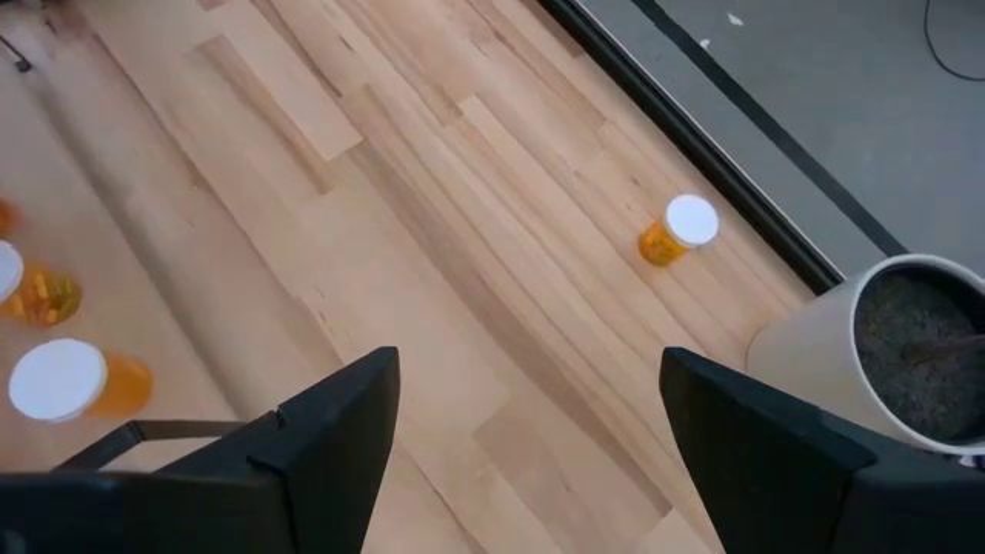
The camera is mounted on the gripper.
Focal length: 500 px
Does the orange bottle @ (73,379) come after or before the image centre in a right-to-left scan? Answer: After.
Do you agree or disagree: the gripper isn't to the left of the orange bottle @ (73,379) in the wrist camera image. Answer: Agree.
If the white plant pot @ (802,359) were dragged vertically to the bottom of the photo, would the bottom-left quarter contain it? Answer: No.
